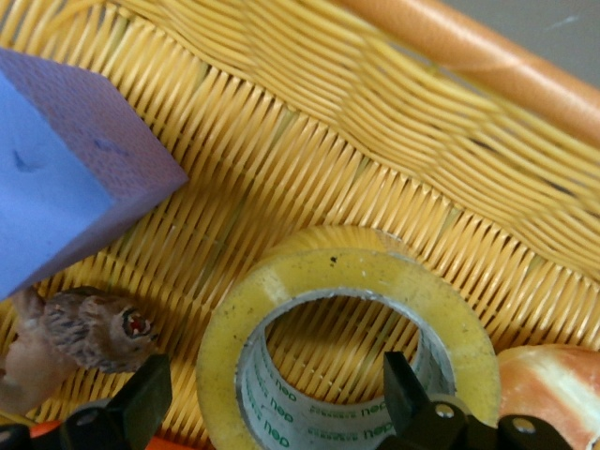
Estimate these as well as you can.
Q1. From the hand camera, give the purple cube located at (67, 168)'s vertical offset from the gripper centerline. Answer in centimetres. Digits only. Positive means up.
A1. +8.3

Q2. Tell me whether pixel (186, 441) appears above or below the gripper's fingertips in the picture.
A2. below

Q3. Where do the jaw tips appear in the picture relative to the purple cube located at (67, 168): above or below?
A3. below

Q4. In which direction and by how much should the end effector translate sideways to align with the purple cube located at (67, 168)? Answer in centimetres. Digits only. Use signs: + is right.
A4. -6.3

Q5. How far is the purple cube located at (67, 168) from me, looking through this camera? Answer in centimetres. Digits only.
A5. 11.2

